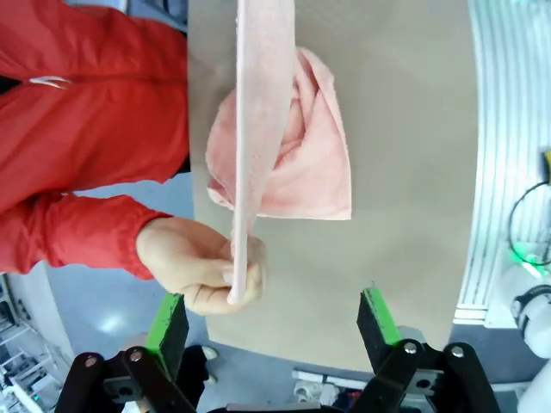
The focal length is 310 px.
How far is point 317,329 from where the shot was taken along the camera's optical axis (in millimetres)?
674

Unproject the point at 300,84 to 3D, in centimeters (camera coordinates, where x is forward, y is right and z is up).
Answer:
(50.5, 4.4, 21.7)

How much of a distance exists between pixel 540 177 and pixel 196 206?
827 mm

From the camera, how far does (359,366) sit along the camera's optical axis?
66.1 centimetres

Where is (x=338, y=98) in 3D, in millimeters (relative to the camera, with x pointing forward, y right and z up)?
(546, 118, 210)

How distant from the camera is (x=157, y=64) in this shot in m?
0.550

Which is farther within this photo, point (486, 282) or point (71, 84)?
point (486, 282)

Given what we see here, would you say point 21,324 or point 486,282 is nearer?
point 486,282

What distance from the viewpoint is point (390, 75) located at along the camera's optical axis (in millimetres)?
503

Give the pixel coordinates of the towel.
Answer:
(259, 129)

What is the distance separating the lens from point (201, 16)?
0.598m

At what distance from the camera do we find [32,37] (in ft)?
1.002

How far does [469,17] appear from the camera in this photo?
16.46 inches

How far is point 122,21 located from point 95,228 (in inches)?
16.17

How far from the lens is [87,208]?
380 millimetres

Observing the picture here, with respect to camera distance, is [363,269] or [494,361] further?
[494,361]

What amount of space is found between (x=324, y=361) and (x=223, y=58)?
728 millimetres

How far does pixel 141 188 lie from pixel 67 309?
1910 mm
